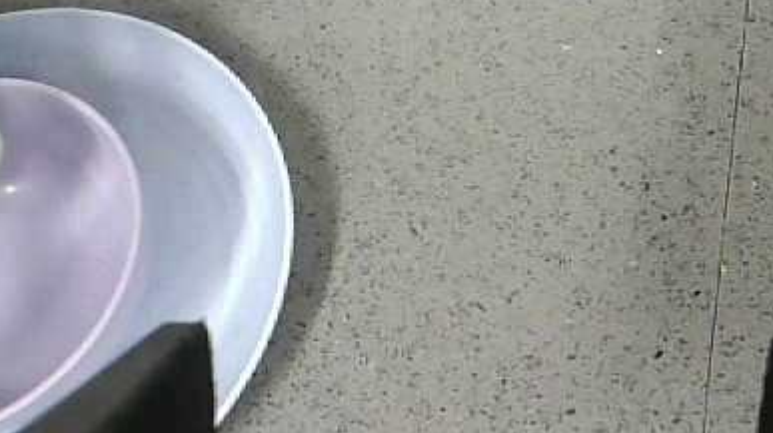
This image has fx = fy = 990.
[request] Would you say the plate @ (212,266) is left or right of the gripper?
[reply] That's left.
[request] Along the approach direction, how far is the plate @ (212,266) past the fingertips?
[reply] About 24.3 centimetres.
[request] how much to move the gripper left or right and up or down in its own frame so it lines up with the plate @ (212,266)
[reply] It's 10.8 centimetres left and 10.9 centimetres down in the gripper's frame.
